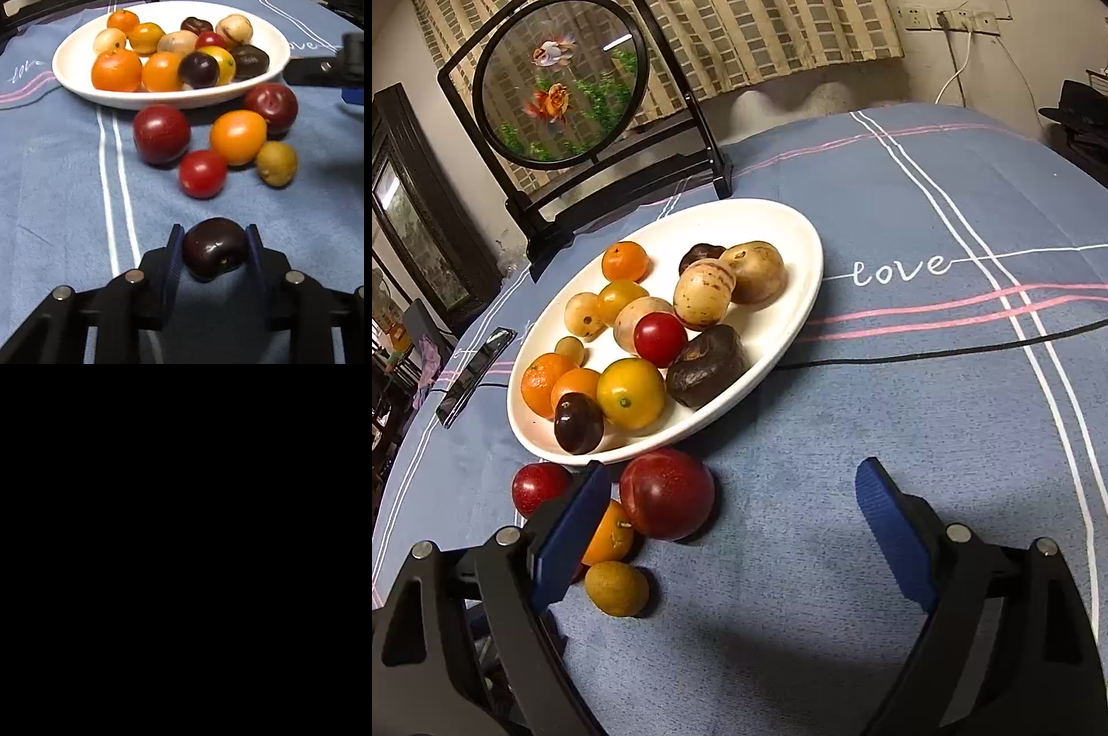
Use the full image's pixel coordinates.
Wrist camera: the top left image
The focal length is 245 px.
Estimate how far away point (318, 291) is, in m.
0.068
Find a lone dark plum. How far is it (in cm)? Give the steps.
Location: (214, 246)
Endpoints: (184, 262), (245, 232)
Size in the image = √((245 − 184)² + (262 − 232)²) = 68 px
True size ≈ 3.1 cm
Distance = focal length × true size / size in the image = 245 × 3.1 / 68 = 11.2 cm
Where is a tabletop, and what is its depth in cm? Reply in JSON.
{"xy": [14, 195], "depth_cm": 13.2}
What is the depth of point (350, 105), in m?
0.221
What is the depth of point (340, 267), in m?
0.121
